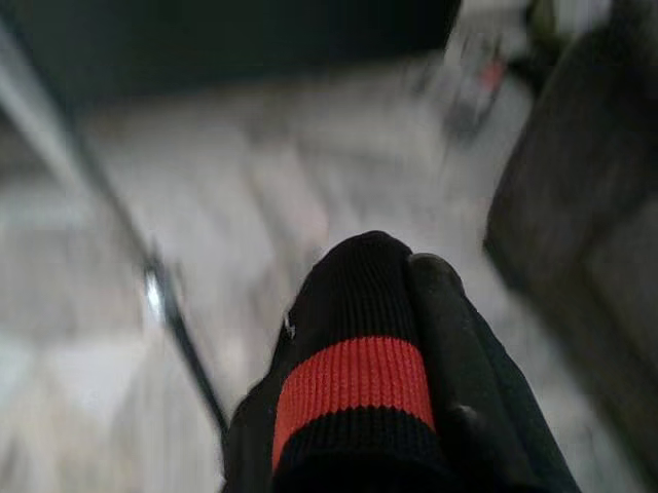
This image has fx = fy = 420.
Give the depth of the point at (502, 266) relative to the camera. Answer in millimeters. The depth is 838 millimeters.
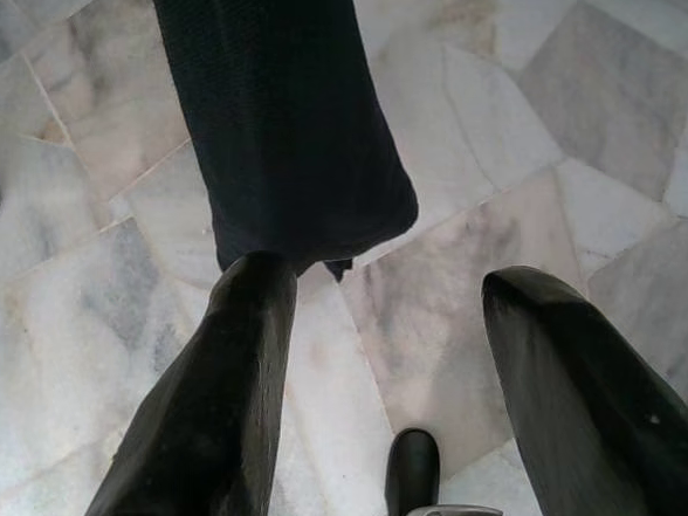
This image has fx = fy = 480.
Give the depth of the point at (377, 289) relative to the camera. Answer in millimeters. The depth is 700 millimeters.
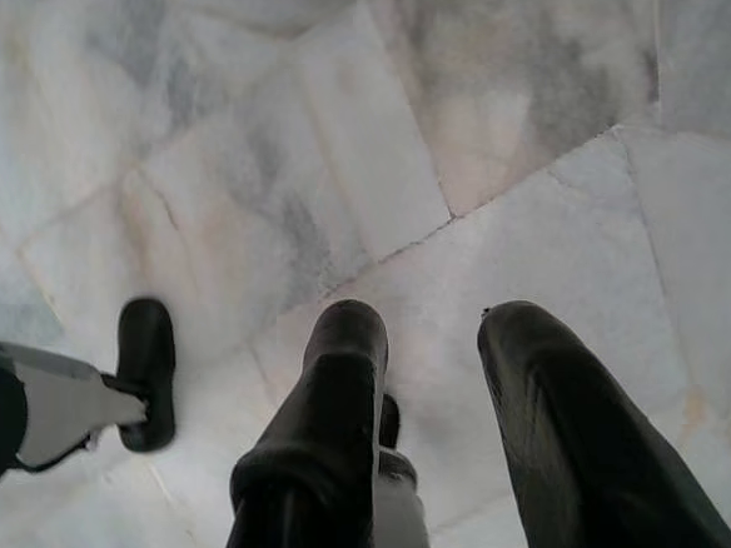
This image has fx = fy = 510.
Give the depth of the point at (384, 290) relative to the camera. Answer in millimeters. The depth is 638 millimeters.
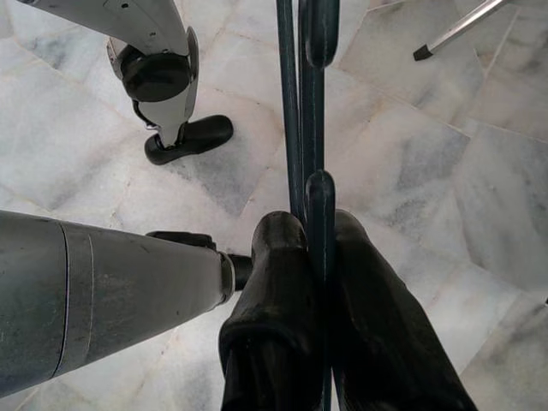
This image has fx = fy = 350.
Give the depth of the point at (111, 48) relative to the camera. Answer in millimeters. The depth is 383 millimeters.
